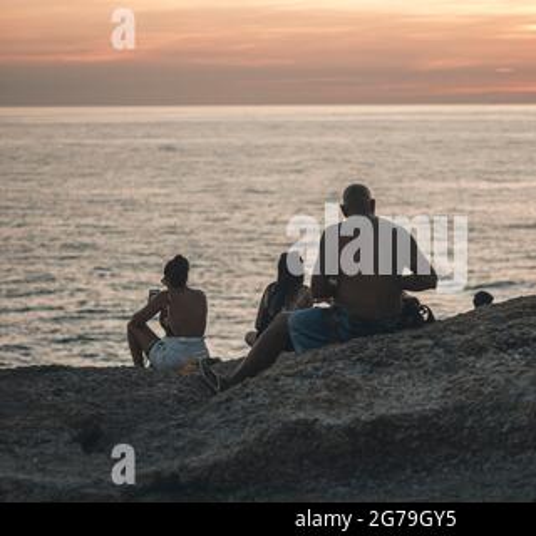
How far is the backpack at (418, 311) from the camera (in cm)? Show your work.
Endpoints: (401, 316), (434, 316)
True size ≈ 27.2 cm
Apparent size = 434 - 401 = 33 px
Focal length ≈ 1260 px
Depth = focal length × true size / apparent size = 1260 × 27.2 / 33 = 1038.5 cm
